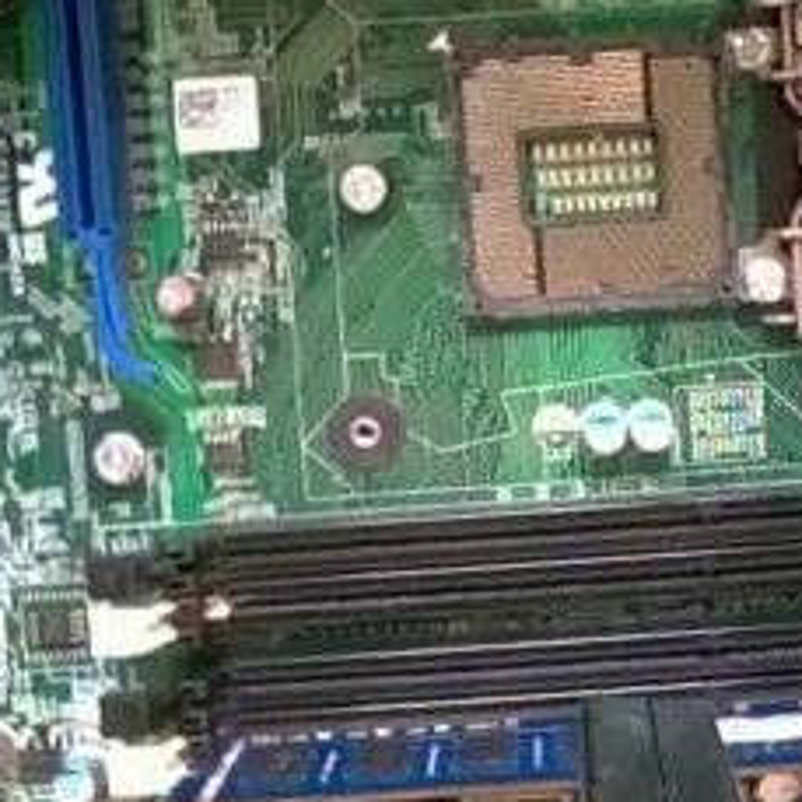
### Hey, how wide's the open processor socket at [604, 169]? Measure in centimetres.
The open processor socket at [604, 169]: about 3.9 cm.

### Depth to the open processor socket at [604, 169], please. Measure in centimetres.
Close to 21.4 cm.

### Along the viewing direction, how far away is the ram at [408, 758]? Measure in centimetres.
Approximately 20.0 cm.

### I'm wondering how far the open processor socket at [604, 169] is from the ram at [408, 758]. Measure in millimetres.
93 mm

